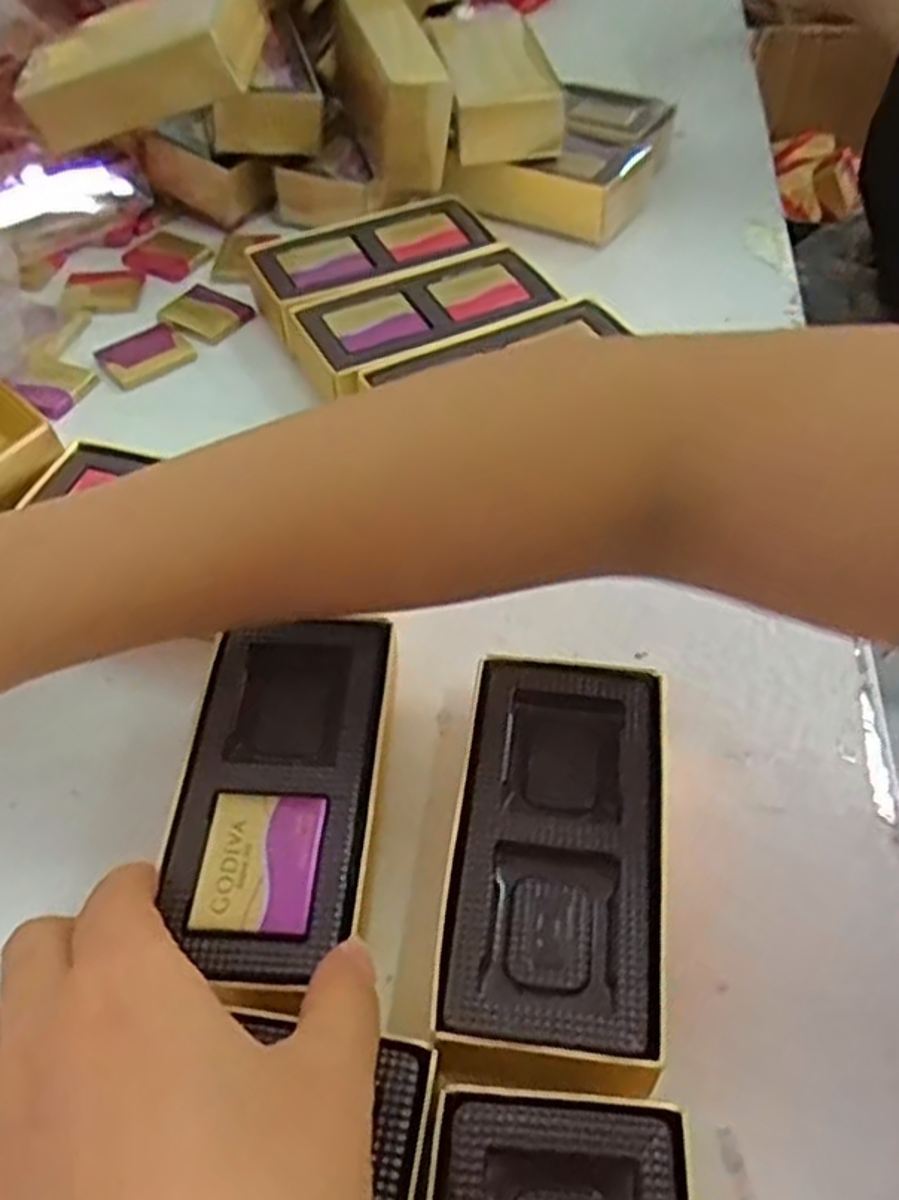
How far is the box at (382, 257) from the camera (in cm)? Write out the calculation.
Edge pixels: (257, 304), (462, 203)
Actual size ≈ 11.2 cm
Size in pixels = √((462 - 257)² + (304 - 203)²) = 229 px
Focal length ≈ 950 px
Distance = focal length × actual size / size in pixels = 950 × 11.2 / 229 = 46.5 cm
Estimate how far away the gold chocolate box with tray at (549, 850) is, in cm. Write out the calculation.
Edge pixels: (576, 663), (543, 1090)
Actual size ≈ 12.0 cm
Size in pixels = √((576 - 543)² + (1090 - 663)²) = 428 px
Distance = focal length × actual size / size in pixels = 950 × 12.0 / 428 = 26.6 cm
